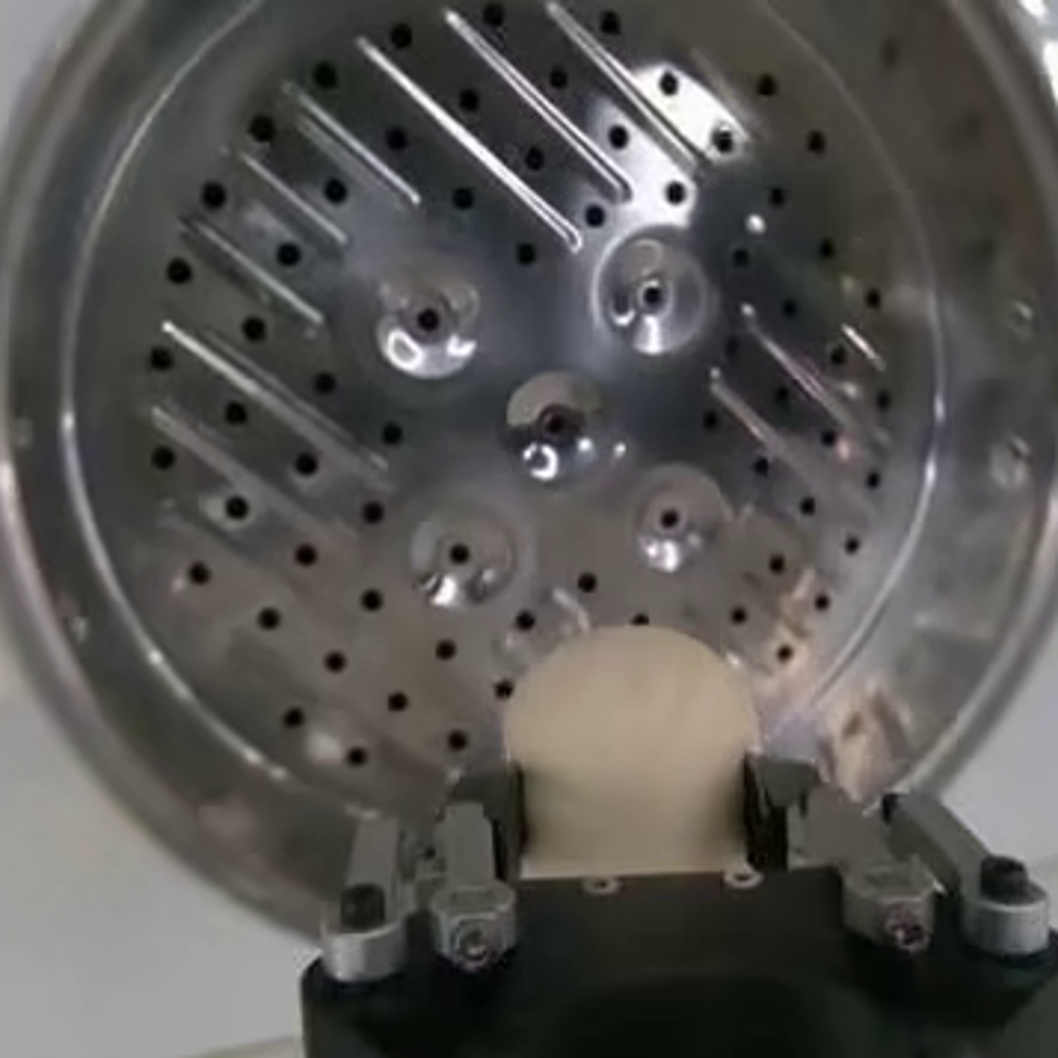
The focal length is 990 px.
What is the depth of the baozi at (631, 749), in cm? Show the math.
Actual size ≈ 5.5 cm
Edge pixels: (514, 756), (754, 743)
Size in the image = √((754 − 514)² + (756 − 743)²) = 240 px
Depth = focal length × actual size ÷ size in the image = 990 × 5.5 ÷ 240 = 22.7 cm
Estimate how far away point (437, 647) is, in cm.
32.3
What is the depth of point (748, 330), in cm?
32.5
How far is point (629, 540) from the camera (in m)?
0.33
